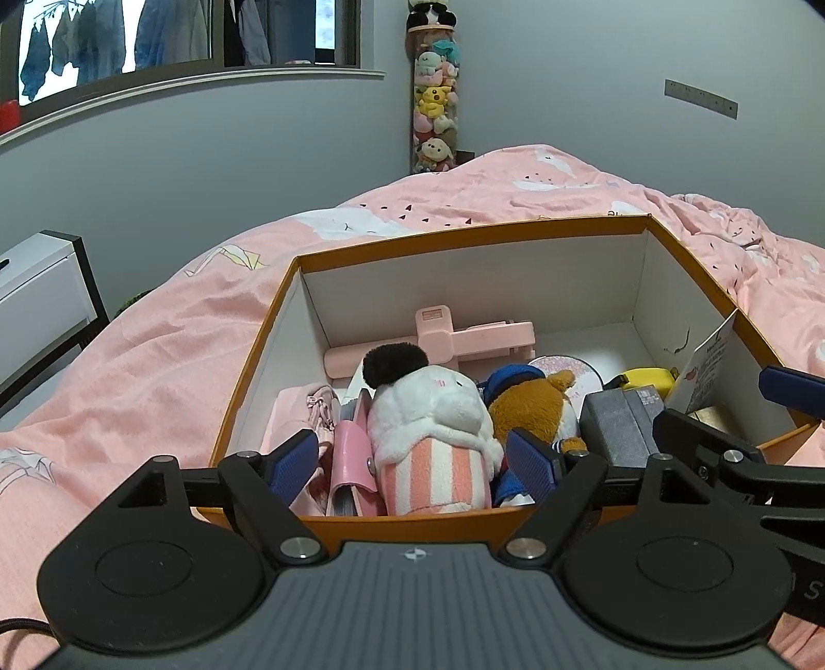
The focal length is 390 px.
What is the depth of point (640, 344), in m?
0.304
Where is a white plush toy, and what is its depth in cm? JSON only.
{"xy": [436, 452], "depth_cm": 18.7}
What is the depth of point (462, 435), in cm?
19.3
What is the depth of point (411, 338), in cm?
33.8
